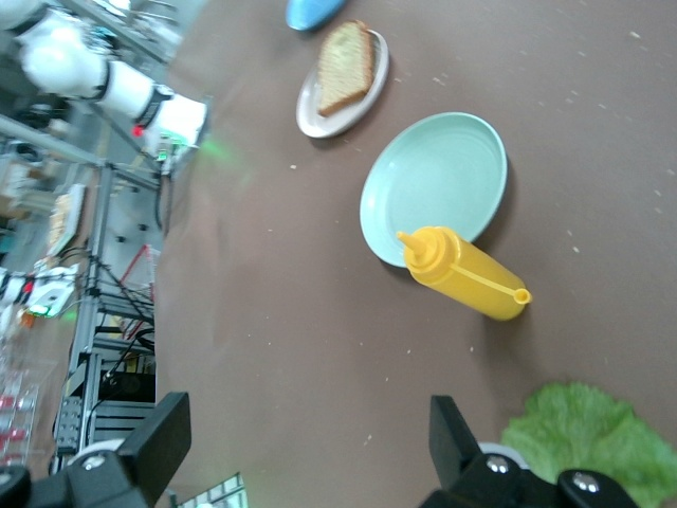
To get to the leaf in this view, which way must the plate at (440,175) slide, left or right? right
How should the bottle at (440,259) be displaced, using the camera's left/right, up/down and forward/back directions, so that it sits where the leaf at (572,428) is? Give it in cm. right by 11.6 cm, then down by 13.7 cm, then forward by 3.4 cm
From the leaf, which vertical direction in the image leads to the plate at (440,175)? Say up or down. up
